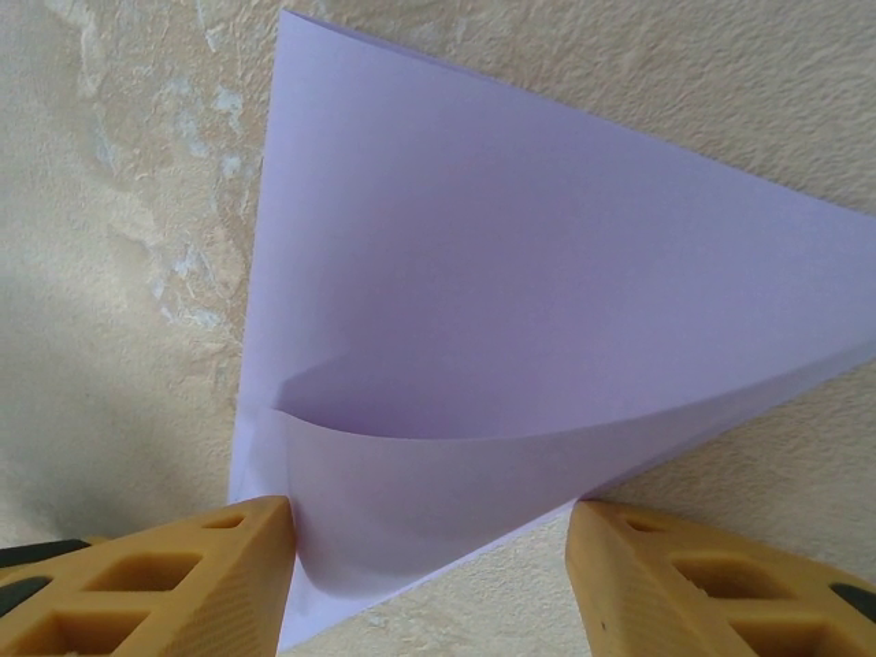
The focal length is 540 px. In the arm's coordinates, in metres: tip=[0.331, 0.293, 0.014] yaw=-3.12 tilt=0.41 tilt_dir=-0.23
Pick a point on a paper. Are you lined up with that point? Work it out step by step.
Paper: at (520, 301)
Where the gripper would land: (448, 504)
Error right in the picture ≈ 0.011 m
Error up in the picture ≈ 0.040 m
Picture right, in the arm's axes = (cos(yaw), sin(yaw)) = (cos(-3.12), sin(-3.12)) = (-1.000, -0.022)
Picture up, in the arm's axes = (-sin(yaw), cos(yaw)) = (0.022, -1.000)
Move = error right * picture right + error up * picture up = 0.011 * (-1.000, -0.022) + 0.040 * (0.022, -1.000) = (-0.010, -0.040) m
Goal = tip + move = (0.331, 0.293) + (-0.010, -0.040) = (0.321, 0.253) m
Distance to move = sqrt((-0.010)^2 + (-0.040)^2) = 0.041 m
Lined up (within 0.02 m)? 0.041 >= 0.02, so no
